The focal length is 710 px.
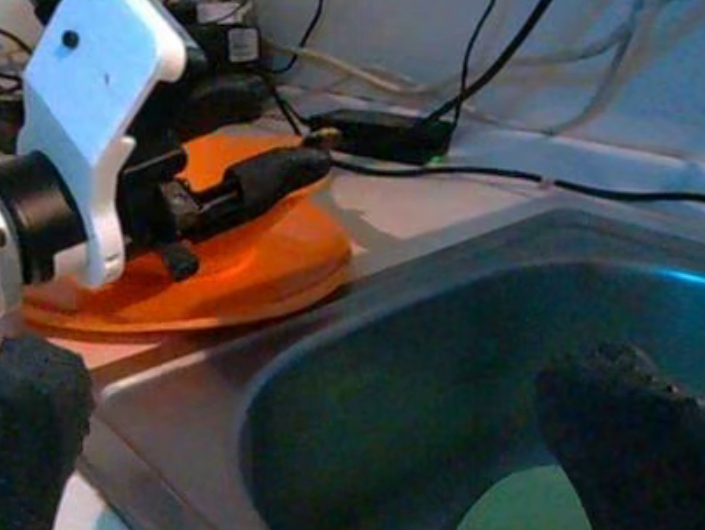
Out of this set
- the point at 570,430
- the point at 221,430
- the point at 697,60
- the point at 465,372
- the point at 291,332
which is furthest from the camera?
the point at 697,60

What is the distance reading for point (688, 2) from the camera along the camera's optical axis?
1.644 feet

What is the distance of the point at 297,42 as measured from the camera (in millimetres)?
799

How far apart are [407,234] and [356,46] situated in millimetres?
306

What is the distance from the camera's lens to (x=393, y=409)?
41.9cm

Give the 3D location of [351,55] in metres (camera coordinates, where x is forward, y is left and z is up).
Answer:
(0.742, 0.004, 0.215)

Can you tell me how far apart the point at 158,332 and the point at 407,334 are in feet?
0.473

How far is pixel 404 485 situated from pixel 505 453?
0.284 ft

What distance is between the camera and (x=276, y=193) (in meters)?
0.363

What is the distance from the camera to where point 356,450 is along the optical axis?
0.403 meters

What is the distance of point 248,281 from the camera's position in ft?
1.324

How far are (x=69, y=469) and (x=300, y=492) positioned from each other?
0.296 metres

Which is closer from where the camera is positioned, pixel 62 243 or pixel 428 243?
pixel 62 243

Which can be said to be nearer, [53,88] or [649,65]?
[53,88]

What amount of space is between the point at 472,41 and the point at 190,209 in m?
0.385

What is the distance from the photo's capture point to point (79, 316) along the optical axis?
35.5cm

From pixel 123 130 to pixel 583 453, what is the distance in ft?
0.580

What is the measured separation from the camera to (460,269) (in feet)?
1.483

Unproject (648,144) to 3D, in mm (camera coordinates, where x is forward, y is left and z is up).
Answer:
(555, -216, 88)

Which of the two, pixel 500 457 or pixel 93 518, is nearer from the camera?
pixel 93 518

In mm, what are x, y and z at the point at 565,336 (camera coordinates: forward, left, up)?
(471, -135, -46)

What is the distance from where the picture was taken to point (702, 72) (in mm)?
511

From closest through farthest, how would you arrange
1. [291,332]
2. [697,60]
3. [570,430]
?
[570,430] < [291,332] < [697,60]
